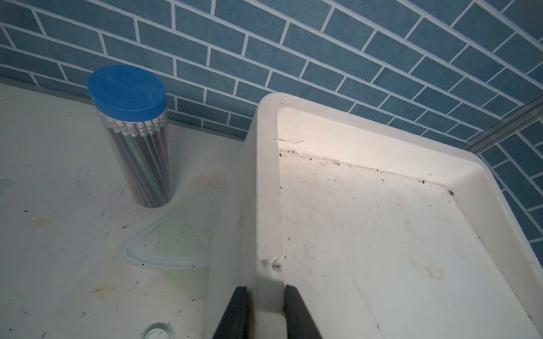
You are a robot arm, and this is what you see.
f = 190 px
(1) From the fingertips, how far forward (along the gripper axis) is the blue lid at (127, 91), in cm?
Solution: 14.9
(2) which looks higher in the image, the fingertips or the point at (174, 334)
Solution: the fingertips
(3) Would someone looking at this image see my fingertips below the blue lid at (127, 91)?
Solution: yes
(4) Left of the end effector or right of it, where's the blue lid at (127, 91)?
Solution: left
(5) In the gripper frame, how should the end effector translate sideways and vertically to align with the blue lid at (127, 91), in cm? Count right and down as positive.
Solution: [-14.0, -7.8]
